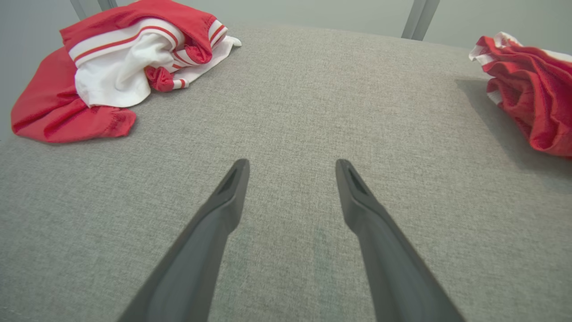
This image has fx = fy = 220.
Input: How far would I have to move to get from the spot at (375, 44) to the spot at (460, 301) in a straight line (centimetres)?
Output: about 31.8 cm
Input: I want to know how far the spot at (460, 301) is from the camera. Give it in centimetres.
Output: about 11.8 cm
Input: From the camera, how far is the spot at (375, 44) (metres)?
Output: about 0.319 m
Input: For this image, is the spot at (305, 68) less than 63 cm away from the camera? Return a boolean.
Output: true
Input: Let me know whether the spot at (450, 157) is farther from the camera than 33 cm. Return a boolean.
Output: false
